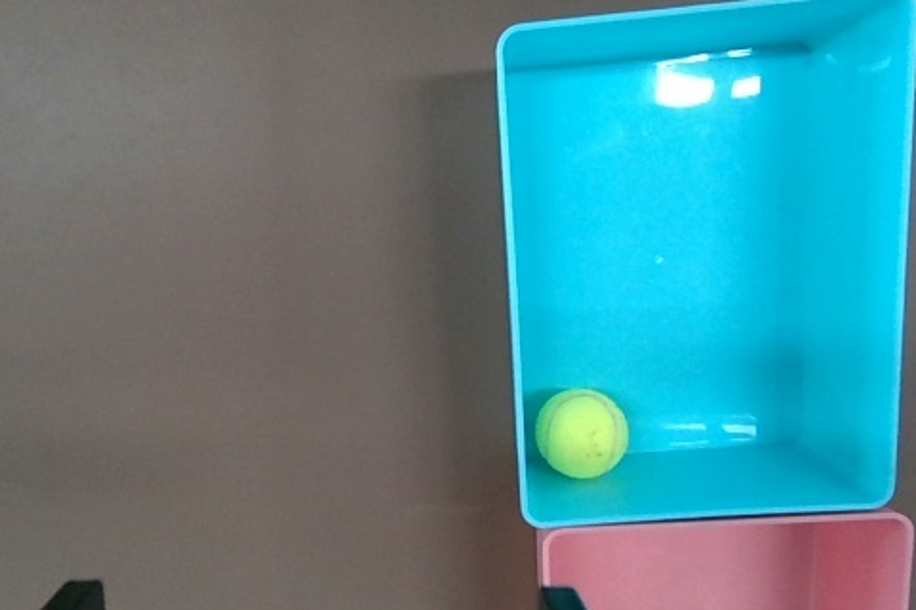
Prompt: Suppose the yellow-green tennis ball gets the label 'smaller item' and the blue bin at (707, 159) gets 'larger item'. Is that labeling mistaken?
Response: no

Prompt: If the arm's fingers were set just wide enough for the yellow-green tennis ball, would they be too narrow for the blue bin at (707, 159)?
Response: yes

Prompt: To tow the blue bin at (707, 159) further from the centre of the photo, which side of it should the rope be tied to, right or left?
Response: right

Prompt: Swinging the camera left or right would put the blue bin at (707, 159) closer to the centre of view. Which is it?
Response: right

